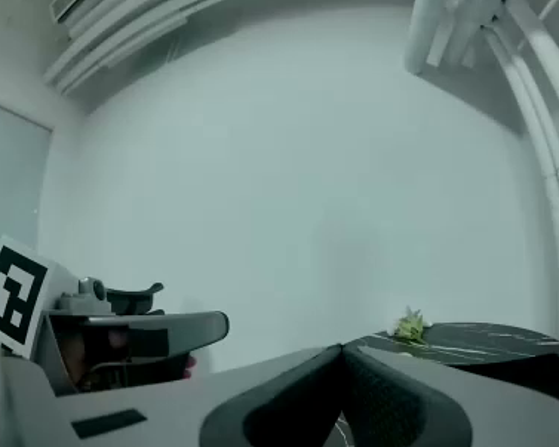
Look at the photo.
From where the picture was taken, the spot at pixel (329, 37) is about 43.3 inches away.
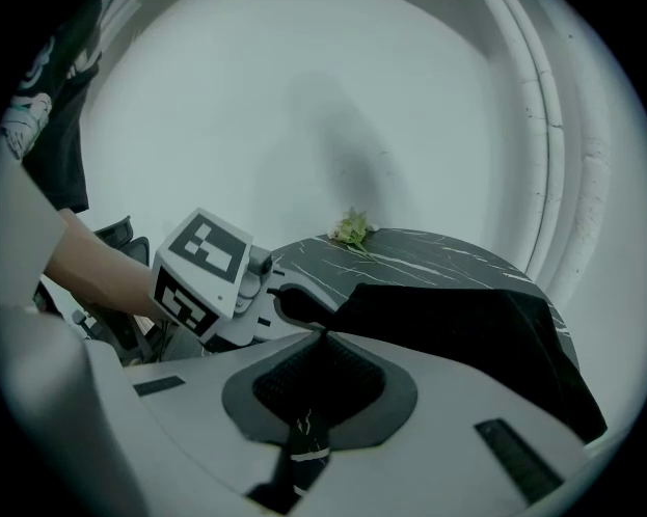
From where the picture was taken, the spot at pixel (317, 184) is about 22.0 inches away.
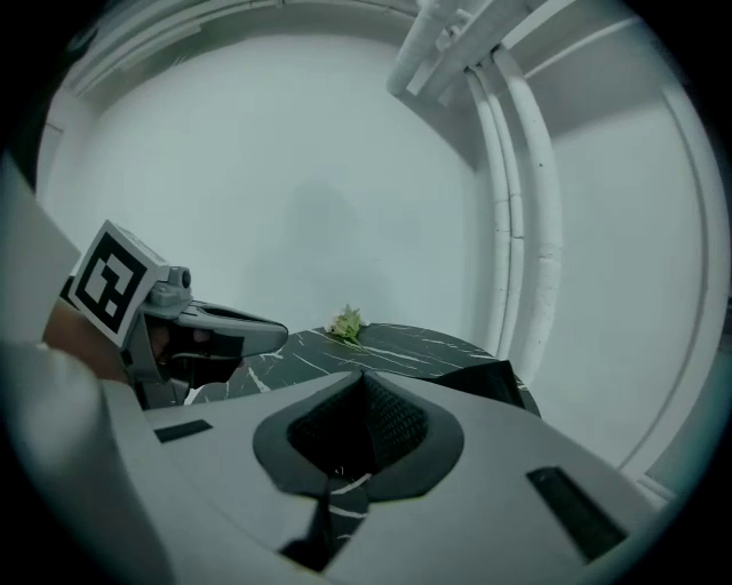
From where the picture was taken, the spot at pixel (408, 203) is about 29.4 inches away.
